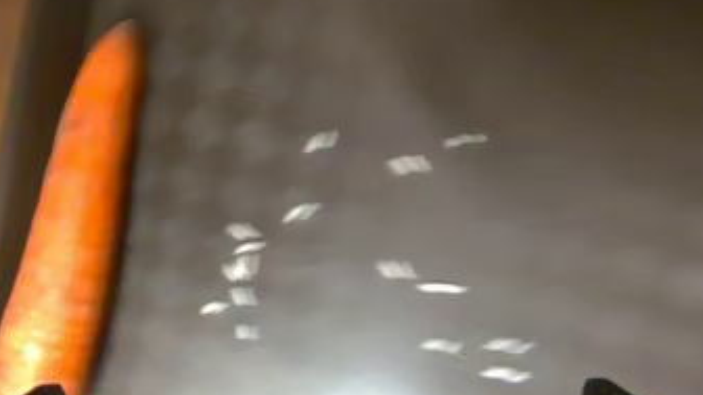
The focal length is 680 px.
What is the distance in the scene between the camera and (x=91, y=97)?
0.202 metres

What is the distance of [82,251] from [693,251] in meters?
0.173

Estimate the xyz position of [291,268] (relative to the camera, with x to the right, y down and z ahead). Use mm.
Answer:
(-18, 22, 206)

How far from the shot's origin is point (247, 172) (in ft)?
0.678

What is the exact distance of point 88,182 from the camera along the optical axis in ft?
0.662

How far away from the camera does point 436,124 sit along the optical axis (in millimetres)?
195

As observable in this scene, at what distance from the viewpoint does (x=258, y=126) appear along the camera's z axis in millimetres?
205

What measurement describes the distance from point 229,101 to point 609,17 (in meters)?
0.111

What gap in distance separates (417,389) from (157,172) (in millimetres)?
104

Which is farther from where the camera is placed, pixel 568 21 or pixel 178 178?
pixel 178 178

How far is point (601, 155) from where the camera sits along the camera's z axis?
187 millimetres

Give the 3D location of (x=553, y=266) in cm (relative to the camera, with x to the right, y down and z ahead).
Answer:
(5.6, 1.9, 19.1)

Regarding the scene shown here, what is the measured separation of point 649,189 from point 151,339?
155 millimetres

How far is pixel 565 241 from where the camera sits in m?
0.190

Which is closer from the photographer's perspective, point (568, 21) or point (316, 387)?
point (568, 21)

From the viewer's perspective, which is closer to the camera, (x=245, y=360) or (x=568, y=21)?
(x=568, y=21)

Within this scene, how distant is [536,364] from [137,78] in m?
0.146

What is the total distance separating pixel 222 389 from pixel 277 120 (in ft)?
0.283

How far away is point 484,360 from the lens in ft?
0.645

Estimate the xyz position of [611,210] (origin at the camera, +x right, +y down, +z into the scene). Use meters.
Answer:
(0.071, 0.003, 0.187)

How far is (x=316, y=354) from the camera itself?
206 millimetres
